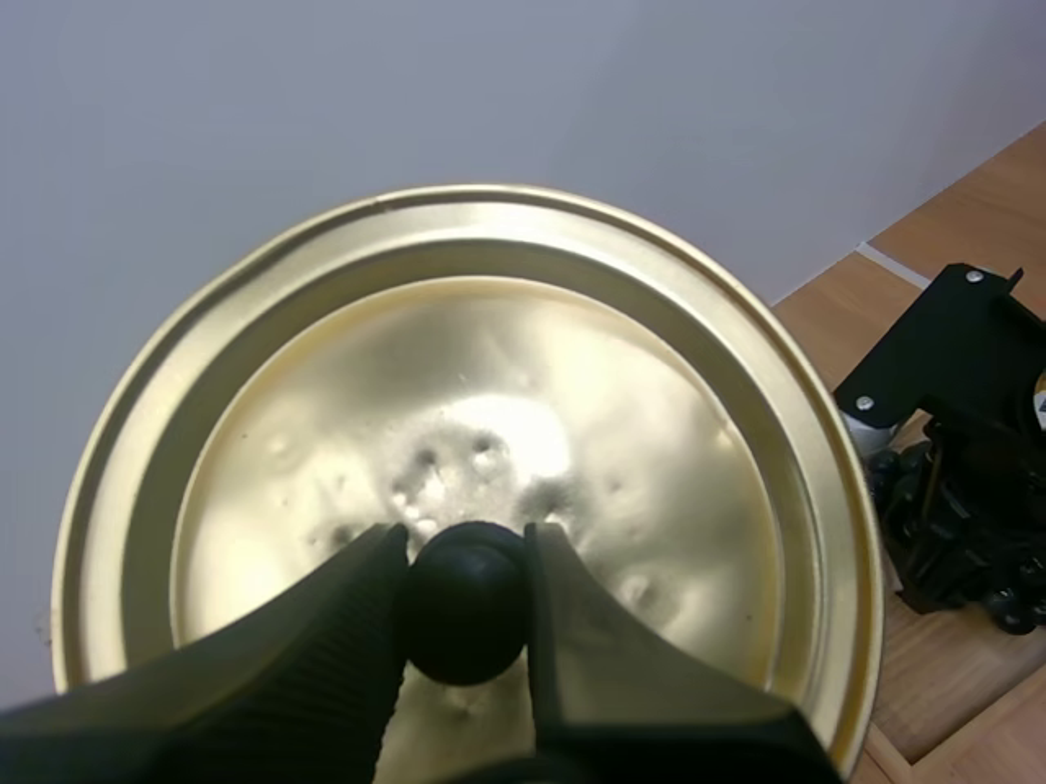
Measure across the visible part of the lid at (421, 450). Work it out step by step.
Actual size ≈ 16.4 cm
Edges: (102, 416), (866, 499)
Size in pixels = sqrt((866 - 102)^2 + (499 - 416)^2) = 768 px
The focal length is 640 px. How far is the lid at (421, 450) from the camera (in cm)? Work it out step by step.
Distance from the camera = focal length * actual size / size in pixels = 640 * 16.4 / 768 = 13.7 cm
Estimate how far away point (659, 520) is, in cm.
14.5
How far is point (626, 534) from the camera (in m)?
0.145
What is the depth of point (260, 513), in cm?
14.6
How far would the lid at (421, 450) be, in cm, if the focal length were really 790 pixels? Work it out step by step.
Distance from the camera = focal length * actual size / size in pixels = 790 * 16.4 / 768 = 16.9 cm
